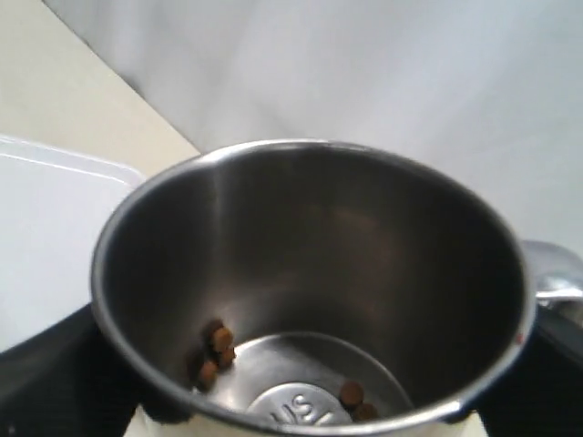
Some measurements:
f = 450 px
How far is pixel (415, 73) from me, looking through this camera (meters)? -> Around 0.395 m.
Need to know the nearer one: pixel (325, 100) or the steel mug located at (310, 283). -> The steel mug located at (310, 283) is closer.
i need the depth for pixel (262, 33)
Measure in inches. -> Pixel (262, 33) sits about 17.9 in away.
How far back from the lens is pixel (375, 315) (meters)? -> Pixel (375, 315) sits about 0.131 m away.
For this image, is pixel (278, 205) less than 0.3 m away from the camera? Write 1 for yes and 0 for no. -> 1
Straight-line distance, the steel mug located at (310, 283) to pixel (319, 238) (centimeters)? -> Roughly 1.5 cm.
